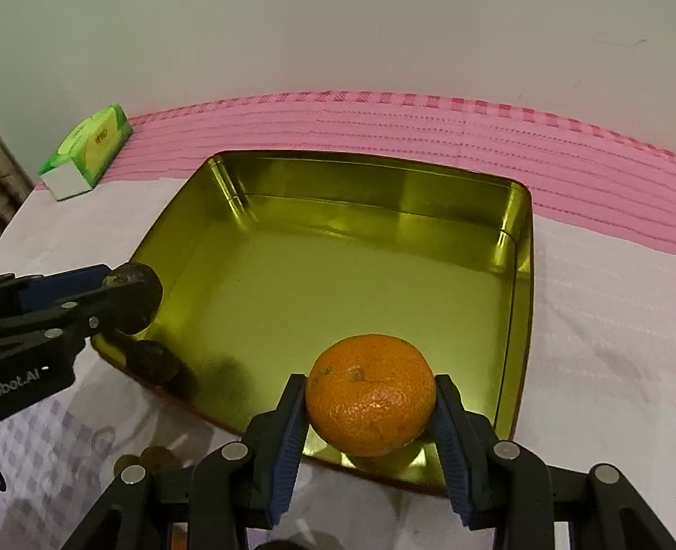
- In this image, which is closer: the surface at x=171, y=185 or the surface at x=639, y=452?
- the surface at x=639, y=452
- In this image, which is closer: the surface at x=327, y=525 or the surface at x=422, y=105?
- the surface at x=327, y=525
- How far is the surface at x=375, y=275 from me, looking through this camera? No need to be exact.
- 0.22 m
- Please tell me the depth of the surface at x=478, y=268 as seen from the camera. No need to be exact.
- 0.21 m
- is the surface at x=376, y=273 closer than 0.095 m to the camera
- nope
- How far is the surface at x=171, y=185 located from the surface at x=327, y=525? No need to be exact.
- 0.33 m
